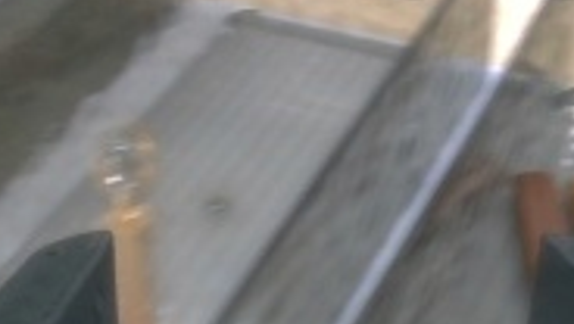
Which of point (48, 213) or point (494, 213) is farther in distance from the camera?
point (48, 213)

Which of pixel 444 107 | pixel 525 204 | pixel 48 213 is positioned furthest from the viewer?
pixel 48 213

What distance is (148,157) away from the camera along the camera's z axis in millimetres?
324

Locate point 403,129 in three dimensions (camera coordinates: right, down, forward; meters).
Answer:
(0.042, -0.011, 0.252)

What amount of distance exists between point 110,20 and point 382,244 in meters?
0.18

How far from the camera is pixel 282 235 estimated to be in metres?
0.19

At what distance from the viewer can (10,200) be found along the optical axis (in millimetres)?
310

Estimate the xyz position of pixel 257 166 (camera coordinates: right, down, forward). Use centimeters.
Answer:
(-1.4, 0.3, 31.4)

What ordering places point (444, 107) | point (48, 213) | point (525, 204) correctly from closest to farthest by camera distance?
point (525, 204) < point (444, 107) < point (48, 213)

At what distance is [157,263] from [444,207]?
0.435ft

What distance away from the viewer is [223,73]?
14.36 inches

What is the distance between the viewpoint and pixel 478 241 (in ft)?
0.84

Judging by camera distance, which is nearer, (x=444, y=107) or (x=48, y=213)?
(x=444, y=107)

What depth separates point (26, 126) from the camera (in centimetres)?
31.1

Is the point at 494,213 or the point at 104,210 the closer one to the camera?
the point at 494,213

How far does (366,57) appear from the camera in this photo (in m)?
0.35

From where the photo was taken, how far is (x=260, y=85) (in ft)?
1.16

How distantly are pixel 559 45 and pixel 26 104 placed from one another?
0.772ft

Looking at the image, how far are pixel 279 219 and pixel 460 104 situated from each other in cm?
9.3

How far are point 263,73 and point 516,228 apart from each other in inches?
6.15

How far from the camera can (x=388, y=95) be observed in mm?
227

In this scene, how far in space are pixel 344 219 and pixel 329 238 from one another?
0.01 m

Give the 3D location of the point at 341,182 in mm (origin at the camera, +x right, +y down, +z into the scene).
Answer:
(17, 7, 215)
